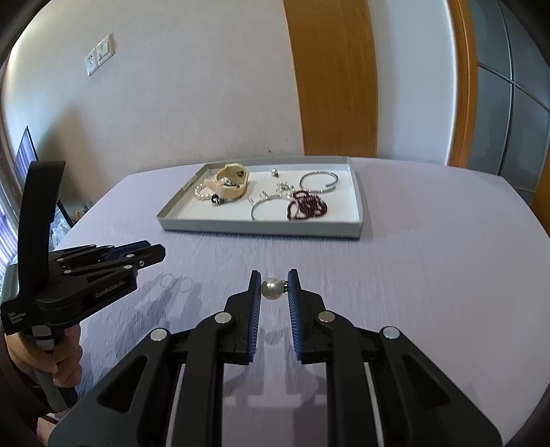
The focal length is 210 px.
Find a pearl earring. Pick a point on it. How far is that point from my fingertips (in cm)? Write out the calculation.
Where the fingertips would meet: at (275, 282), depth ≈ 12.9 cm
Pearl earring: at (272, 288), depth ≈ 11.9 cm
Forward = object depth − fingertip depth = 11.9 − 12.9 = -1.0 cm
Right of the fingertips ≈ -0.2 cm
Down from the fingertips ≈ 0.1 cm
Total distance = √(forward² + right² + down²) = √((-1.0)² + (-0.2)² + 0.1²) = 1.0 cm
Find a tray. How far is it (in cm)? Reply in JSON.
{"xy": [261, 230], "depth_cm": 26.4}
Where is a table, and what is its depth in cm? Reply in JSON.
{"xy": [430, 258], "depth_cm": 20.0}
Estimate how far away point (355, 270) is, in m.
0.212
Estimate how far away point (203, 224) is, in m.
0.280
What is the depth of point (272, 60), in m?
0.339
